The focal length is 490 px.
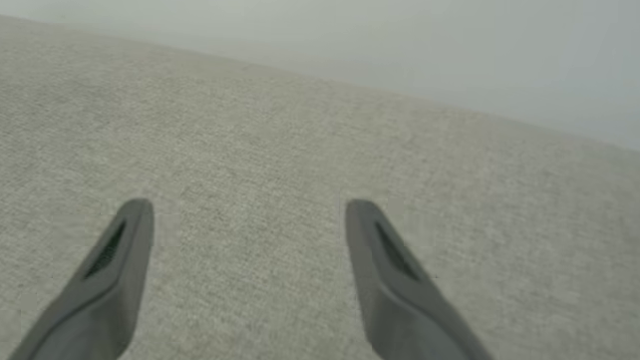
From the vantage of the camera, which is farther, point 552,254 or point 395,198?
point 395,198

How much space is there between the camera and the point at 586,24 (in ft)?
1.292

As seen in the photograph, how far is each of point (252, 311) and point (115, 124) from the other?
14.4 centimetres

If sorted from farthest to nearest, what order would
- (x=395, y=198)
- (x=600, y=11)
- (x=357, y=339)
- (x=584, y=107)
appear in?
(x=584, y=107)
(x=600, y=11)
(x=395, y=198)
(x=357, y=339)

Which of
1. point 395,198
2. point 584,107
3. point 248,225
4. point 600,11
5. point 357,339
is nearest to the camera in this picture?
point 357,339

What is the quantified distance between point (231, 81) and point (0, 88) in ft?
0.473

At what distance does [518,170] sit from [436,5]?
226 millimetres

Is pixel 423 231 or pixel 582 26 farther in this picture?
pixel 582 26

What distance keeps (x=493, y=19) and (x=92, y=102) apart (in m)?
0.316

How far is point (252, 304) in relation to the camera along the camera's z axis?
0.162 m

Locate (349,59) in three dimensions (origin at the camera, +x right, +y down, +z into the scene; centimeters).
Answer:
(2.7, -11.5, 47.5)

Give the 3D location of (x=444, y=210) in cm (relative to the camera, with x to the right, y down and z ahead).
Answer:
(5.0, 1.3, 21.1)

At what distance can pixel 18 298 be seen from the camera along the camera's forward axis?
0.154m

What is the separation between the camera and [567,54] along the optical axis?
0.409m

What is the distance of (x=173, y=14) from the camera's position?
0.522m

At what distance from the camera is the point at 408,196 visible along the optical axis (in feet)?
0.713

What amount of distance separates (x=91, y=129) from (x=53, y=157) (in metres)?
0.028

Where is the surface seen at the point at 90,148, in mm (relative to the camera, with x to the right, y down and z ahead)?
(-113, -16, 227)

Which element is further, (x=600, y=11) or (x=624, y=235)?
(x=600, y=11)

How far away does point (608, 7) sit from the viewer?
383 mm

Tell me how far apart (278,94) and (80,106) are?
11.7cm

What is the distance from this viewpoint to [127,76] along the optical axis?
11.96 inches

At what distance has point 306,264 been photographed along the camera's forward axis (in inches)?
7.03
